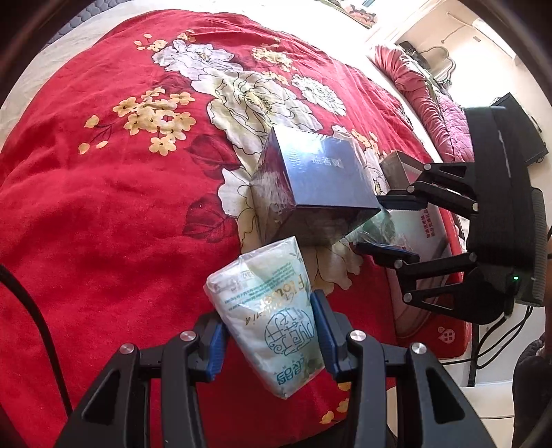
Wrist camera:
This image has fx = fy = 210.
Give an estimate of the distance between the red tissue box near (421, 234) and the dark blue box near (321, 172). Report lengths in inches. Return JSON.
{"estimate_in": 5.1}

Give an estimate of the distance between the red floral blanket near (104, 207) and the white-and-green tissue pack near (266, 276). Report lengths in inches. Return JSON.
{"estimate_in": 4.9}

Give an estimate of the distance between the sponge near (376, 227) and pixel (404, 275). Report lengths in inches. Return JSON.
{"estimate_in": 2.1}

Give an estimate of the distance between the dark-rimmed tray near (400, 169) and pixel (143, 338). Report lengths in inches. Return JSON.
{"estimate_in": 14.0}

Give an estimate of the distance between pixel (327, 171) and pixel (322, 337). Report lengths in inches. Return JSON.
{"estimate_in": 4.1}

Give an estimate of the distance between pixel (435, 211) and pixel (120, 298). Report lengths in inches. Return JSON.
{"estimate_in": 10.7}

